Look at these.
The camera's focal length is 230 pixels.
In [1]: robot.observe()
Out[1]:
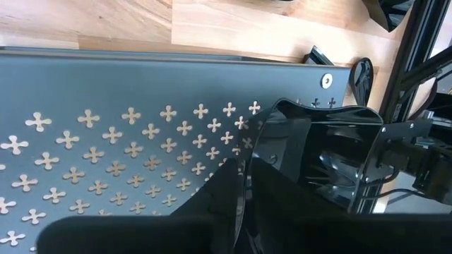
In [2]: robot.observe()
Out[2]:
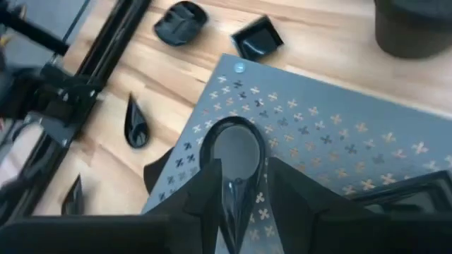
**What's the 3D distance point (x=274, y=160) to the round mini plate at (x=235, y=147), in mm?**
68

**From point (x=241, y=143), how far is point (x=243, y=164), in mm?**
16

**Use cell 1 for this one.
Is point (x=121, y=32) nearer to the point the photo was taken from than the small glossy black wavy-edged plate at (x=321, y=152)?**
No.

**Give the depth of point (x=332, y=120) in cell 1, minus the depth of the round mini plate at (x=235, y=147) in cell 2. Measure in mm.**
-38

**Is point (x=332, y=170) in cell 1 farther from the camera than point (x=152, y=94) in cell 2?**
No.

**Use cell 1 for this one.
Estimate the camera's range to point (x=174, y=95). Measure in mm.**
103

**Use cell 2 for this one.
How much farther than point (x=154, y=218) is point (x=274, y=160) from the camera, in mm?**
69

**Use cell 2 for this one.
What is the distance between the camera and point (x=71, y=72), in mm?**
512

